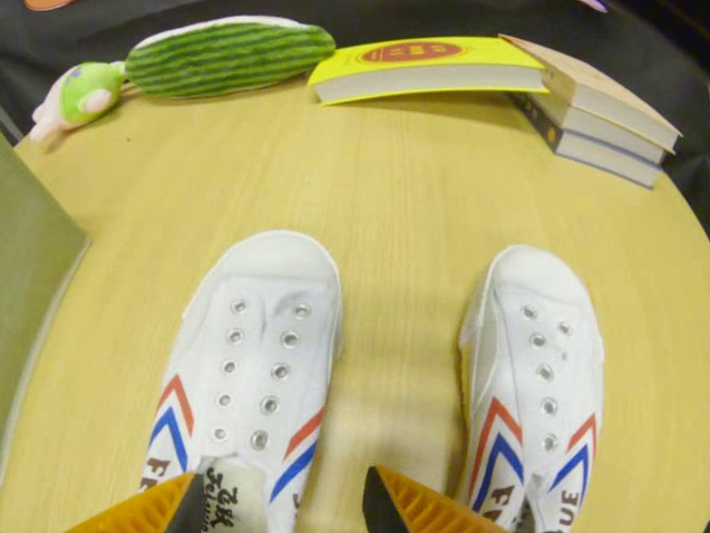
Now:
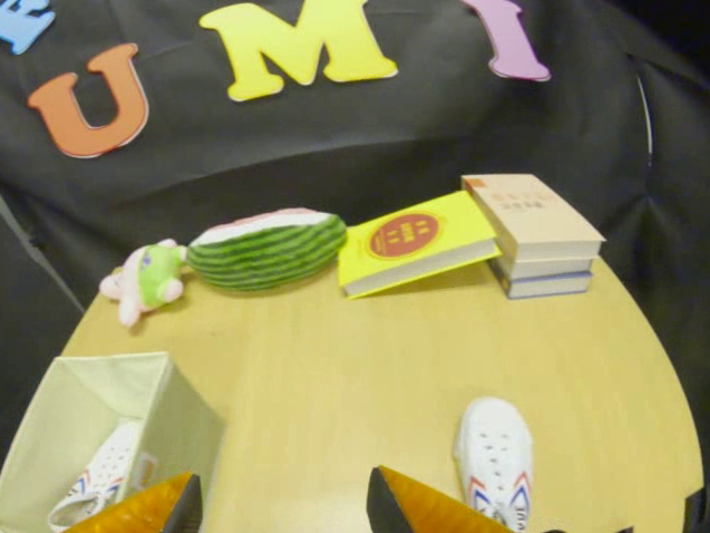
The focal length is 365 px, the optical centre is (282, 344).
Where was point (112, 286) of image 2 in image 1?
[41, 109]
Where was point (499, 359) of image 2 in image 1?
[541, 214]
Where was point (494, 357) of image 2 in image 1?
[533, 208]
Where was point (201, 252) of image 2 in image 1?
[135, 55]
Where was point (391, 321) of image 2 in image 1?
[377, 135]
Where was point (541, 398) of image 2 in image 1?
[602, 289]
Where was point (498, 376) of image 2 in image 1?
[540, 235]
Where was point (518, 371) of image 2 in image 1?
[570, 239]
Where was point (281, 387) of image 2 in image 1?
[182, 202]
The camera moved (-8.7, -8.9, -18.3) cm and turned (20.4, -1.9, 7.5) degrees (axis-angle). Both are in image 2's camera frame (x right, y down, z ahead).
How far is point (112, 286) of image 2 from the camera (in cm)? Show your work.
Match in image 1: (41, 109)
Lens distortion: too large to triangulate
Estimated depth ≈ 74.5 cm
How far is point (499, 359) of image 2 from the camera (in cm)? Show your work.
Match in image 1: (541, 214)
Lens distortion: too large to triangulate
Estimated depth ≈ 43.8 cm
